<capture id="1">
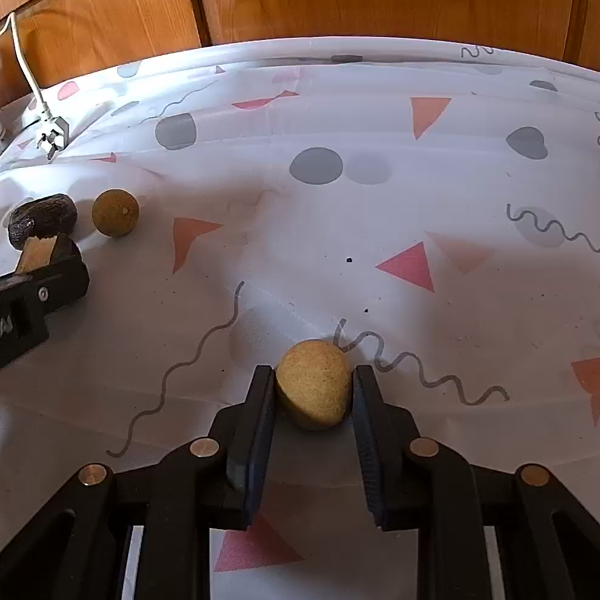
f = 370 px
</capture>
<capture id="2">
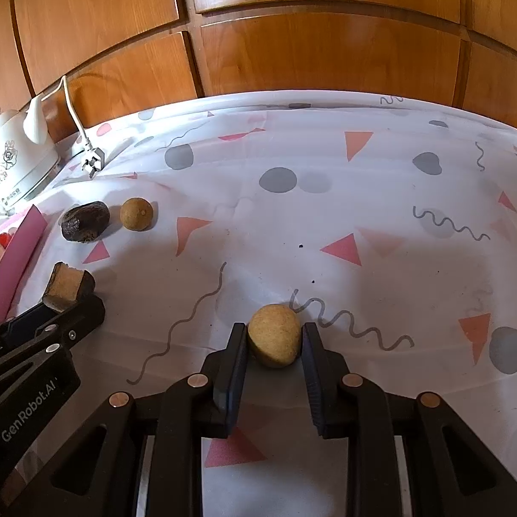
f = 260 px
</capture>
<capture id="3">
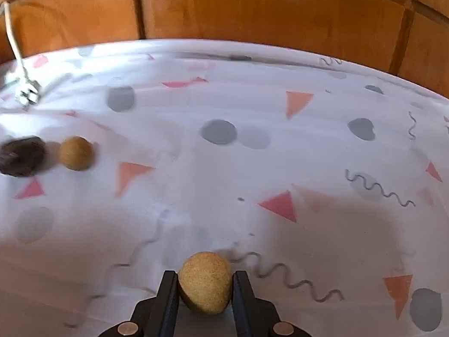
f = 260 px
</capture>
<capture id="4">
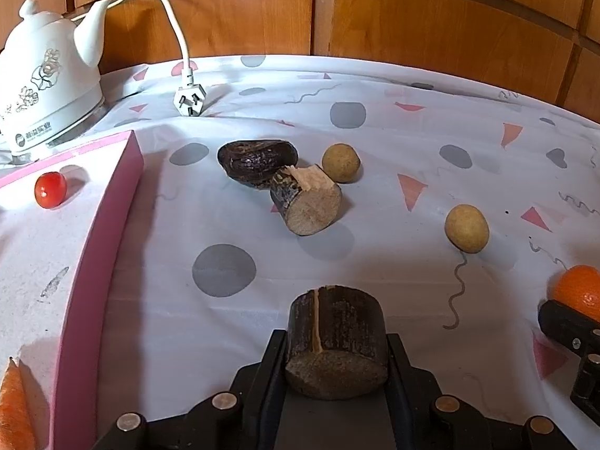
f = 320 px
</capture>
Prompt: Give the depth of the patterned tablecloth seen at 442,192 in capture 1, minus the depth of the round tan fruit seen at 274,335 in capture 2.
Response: 7.8 centimeters

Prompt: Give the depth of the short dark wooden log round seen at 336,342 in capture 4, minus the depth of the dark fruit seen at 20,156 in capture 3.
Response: -6.7 centimeters

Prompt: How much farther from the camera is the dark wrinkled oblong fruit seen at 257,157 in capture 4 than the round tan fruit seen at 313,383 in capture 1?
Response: 6.7 centimeters

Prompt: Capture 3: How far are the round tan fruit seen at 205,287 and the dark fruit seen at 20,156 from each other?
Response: about 16.3 centimeters

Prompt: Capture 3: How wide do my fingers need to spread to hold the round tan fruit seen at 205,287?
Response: about 2.4 centimeters

